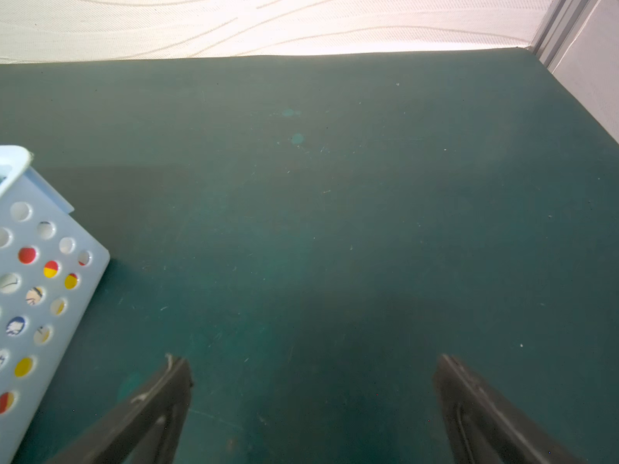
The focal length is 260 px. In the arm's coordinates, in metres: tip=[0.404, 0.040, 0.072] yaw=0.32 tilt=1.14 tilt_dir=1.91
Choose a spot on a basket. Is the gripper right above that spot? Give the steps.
Basket: pixel (17, 267)
Going straight down, the gripper lands at: (309, 400)
Error right in the image ≈ -0.146 m
Error up in the image ≈ 0.045 m
Image right, in the arm's axes = (cos(yaw), sin(yaw)) = (cos(0.32), sin(0.32)) = (0.949, 0.315)
Image up, in the arm's axes = (-sin(yaw), cos(yaw)) = (-0.315, 0.949)
Move = error right · image right + error up · image up = -0.146 · (0.949, 0.315) + 0.045 · (-0.315, 0.949) = (-0.153, -0.003) m
Target = tip + move = (0.404, 0.040) + (-0.153, -0.003) = (0.251, 0.037) m
Length of the move = √((-0.153)² + (-0.003)²) = 0.153 m
Lined up (within 0.02 m)? 0.153 ≥ 0.02, so no
